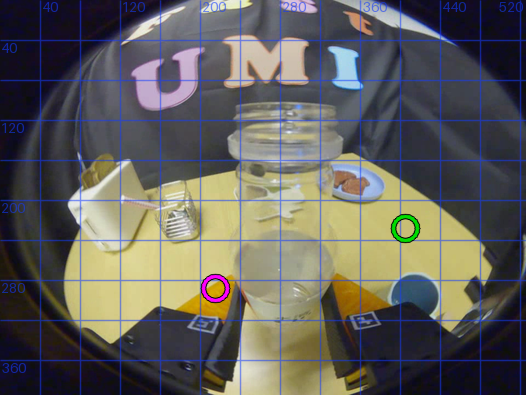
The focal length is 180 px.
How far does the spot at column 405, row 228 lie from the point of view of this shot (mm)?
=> 308 mm.
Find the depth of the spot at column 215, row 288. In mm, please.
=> 110 mm.
